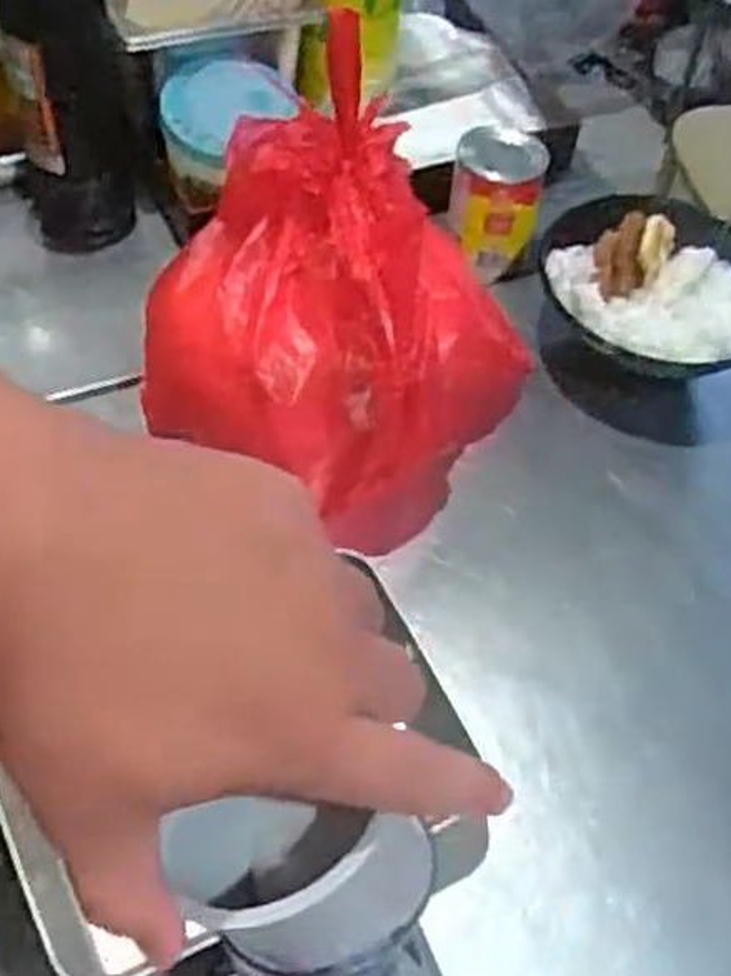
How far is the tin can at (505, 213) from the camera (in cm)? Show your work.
Edge pixels: (518, 130), (485, 281)
True size ≈ 12.9 cm
Size in pixels = √((518 - 485)² + (281 - 130)²) = 155 px
Focal length ≈ 1140 px
Distance from the camera = focal length · true size / size in pixels = 1140 · 12.9 / 155 = 94.9 cm
